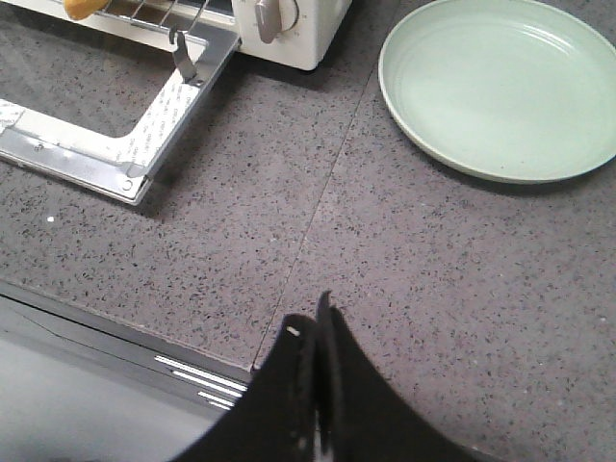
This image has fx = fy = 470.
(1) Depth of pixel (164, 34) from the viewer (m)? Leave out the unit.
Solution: 0.376
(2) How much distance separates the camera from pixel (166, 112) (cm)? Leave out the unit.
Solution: 33.4
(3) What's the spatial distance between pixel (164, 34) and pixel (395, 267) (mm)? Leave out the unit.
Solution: 254
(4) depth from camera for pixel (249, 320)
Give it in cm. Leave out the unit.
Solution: 30.2
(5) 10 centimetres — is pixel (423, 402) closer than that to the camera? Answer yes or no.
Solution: No.
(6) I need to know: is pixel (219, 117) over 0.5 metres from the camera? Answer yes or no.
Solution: No.
